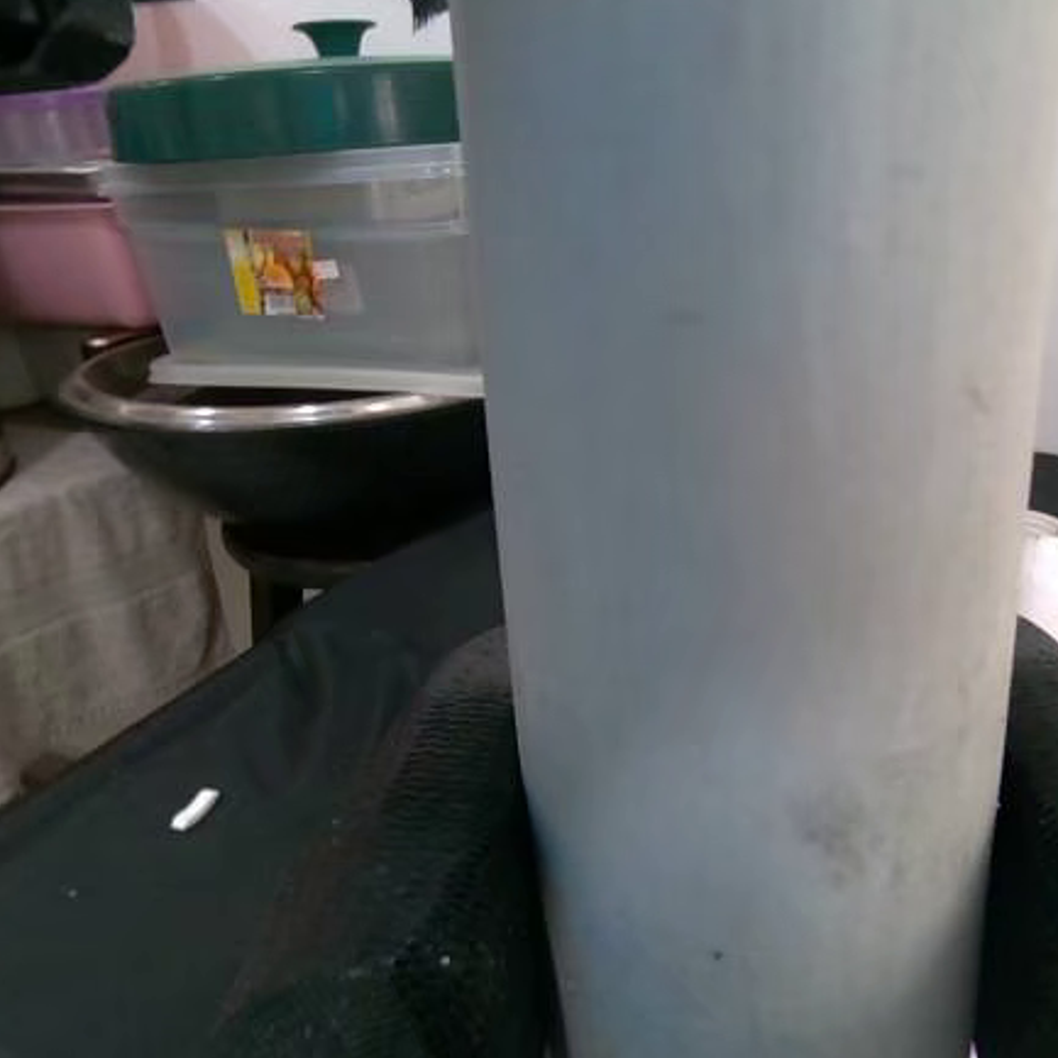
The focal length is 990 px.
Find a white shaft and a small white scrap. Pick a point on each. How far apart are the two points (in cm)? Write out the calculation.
White shaft: at (761, 182), depth ≈ 5.0 cm
Small white scrap: at (201, 805), depth ≈ 36.1 cm
Difference in the image plane ≈ 20.5 cm
Depth difference = 36.1 − 5.0 = 31.1 cm
Total distance = √(difference in the image plane² + depth difference²) = √(20.5² + 31.1²) = 37.2 cm
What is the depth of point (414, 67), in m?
0.54
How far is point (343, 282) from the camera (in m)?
0.59
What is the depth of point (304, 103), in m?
0.53
